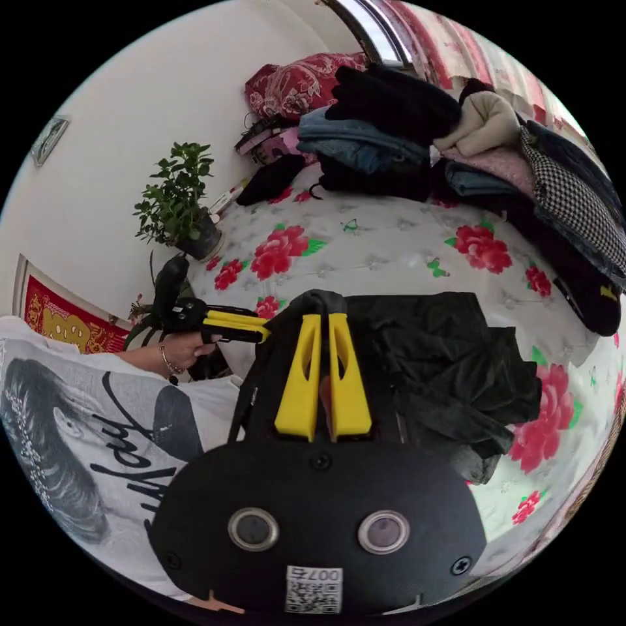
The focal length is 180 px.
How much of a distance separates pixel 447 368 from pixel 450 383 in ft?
0.084

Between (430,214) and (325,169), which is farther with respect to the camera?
(325,169)

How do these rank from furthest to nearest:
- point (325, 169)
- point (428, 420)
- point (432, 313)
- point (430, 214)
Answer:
point (325, 169) > point (430, 214) > point (432, 313) > point (428, 420)

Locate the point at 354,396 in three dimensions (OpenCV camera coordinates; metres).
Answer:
(0.017, 0.031, 0.068)

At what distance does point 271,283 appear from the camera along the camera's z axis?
0.497 m

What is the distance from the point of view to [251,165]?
0.912 m

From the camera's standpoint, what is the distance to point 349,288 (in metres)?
0.391

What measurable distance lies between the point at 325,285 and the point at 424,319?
0.742ft

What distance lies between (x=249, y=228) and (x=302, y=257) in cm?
37.3

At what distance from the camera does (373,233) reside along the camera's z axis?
0.423 m

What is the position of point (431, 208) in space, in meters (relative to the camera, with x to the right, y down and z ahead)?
(0.321, -0.296, 0.380)

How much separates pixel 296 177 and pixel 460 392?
0.988m

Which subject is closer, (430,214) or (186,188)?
(430,214)

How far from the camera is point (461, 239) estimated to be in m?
0.319

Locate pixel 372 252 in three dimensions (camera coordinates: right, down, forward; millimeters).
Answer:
(141, -155, 402)

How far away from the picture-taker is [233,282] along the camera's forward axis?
57.9 cm

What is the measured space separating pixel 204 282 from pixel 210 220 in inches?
10.90

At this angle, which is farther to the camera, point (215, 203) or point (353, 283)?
point (215, 203)

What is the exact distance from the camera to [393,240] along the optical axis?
392 millimetres

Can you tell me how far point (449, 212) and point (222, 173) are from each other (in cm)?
121.8

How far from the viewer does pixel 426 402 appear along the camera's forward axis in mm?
243

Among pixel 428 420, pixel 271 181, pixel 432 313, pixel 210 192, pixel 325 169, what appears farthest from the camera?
pixel 210 192

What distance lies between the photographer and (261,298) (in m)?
0.488
